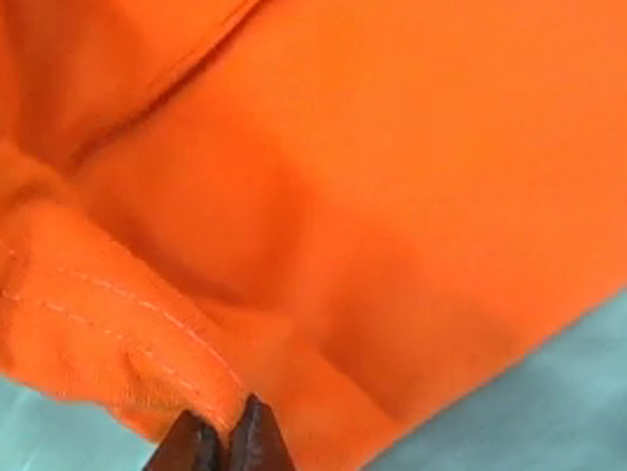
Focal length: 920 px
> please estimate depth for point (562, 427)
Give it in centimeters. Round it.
The camera is 22 centimeters from point (562, 427).
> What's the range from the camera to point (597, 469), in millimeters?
Point (597, 469) sits about 221 millimeters away.
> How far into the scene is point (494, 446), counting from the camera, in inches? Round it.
Its depth is about 9 inches.
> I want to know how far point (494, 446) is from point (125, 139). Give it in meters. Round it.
Just about 0.11 meters.
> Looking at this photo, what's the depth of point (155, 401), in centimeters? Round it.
Somewhere near 15 centimeters.
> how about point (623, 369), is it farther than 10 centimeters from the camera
yes
